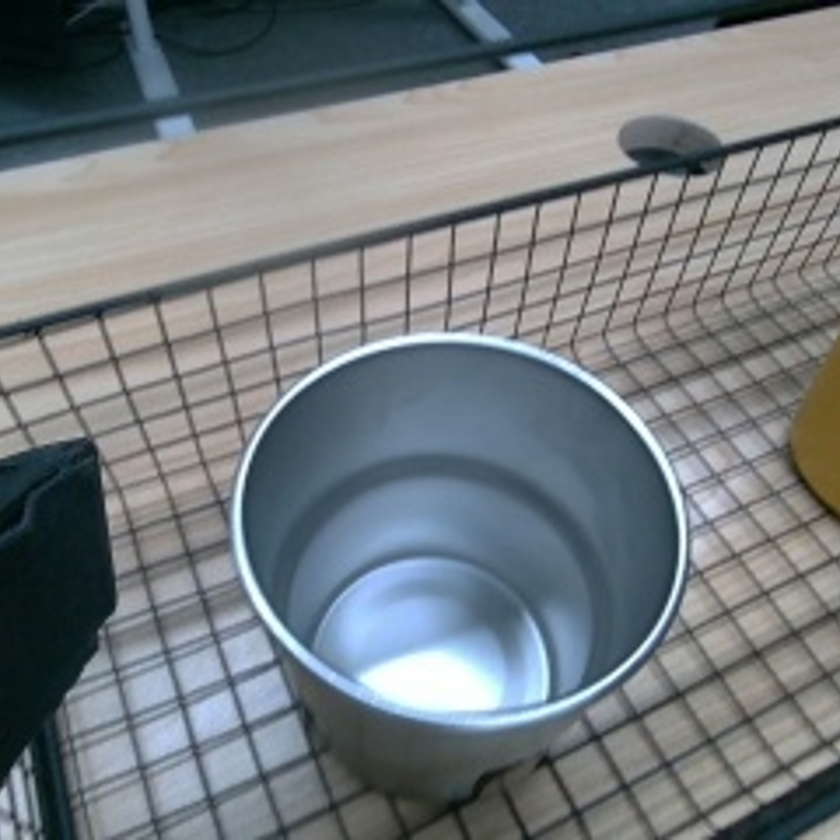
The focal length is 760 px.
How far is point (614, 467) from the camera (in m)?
0.154
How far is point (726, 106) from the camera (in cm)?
37.3
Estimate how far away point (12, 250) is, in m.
0.289
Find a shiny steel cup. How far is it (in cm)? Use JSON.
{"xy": [460, 516], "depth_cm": 19.8}
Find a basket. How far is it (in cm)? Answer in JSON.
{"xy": [684, 761], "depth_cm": 18.6}
